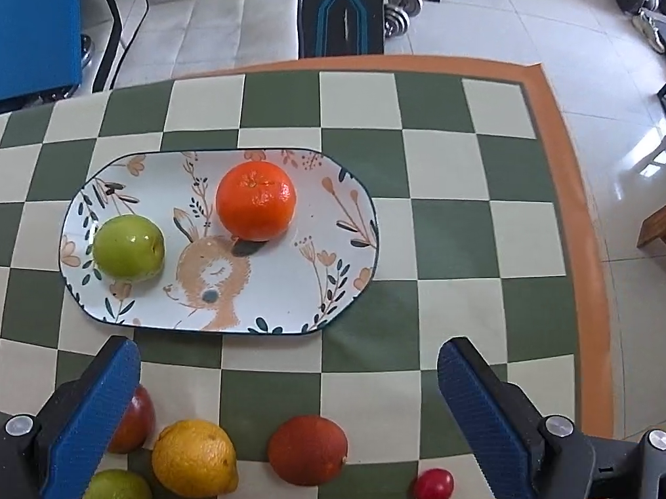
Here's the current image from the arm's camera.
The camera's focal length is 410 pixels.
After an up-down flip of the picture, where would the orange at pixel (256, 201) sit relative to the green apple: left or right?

right

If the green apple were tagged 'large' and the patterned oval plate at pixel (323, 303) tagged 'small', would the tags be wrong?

yes

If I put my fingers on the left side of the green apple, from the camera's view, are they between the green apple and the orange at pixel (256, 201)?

no

